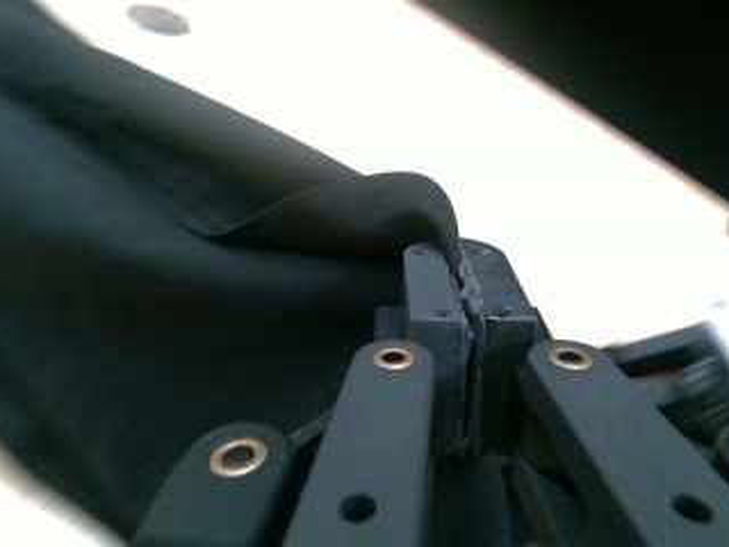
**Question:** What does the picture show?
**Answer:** A close-up of a dark robotic gripper pinching a fold of dark fabric over a bright, pale surface.

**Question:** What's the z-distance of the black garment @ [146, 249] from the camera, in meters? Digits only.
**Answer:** 0.207

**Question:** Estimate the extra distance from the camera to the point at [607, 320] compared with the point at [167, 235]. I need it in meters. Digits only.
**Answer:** 0.071

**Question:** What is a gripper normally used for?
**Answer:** It is used for grasping, holding and moving objects.

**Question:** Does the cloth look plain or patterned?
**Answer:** Plain, with soft folds

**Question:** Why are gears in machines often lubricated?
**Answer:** Lubrication reduces friction and wear between the moving teeth.

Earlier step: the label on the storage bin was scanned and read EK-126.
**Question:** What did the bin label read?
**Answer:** EK-126

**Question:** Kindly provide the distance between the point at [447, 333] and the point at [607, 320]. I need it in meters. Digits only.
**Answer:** 0.241

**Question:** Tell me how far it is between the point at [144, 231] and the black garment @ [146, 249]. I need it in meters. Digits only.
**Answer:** 0.013

